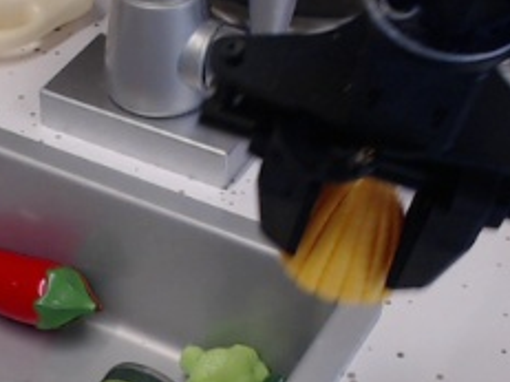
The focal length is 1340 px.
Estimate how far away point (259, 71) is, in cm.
34.1
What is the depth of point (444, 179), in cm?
35.3
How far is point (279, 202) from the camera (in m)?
0.368
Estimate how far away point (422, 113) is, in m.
0.324
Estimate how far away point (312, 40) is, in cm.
34.6
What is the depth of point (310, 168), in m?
0.350
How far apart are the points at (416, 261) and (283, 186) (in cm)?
4.5
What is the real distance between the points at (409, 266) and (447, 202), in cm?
3.3
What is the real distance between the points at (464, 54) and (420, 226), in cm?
8.9
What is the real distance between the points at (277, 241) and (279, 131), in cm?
4.6
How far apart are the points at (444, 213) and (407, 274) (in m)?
0.036
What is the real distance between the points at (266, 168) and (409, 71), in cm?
5.6
